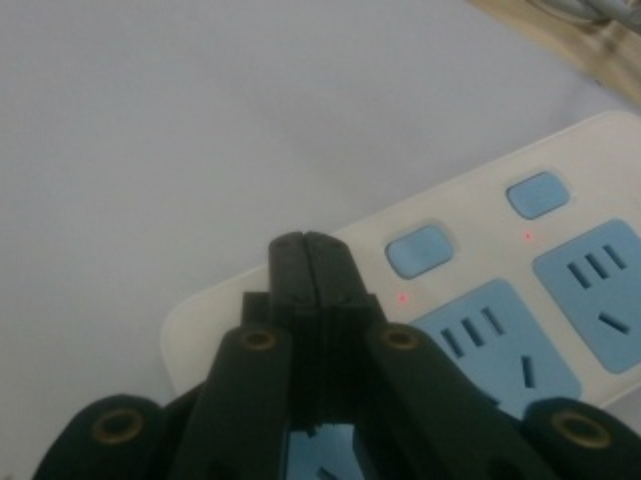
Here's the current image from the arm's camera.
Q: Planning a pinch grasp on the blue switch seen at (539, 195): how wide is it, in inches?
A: 0.4 in
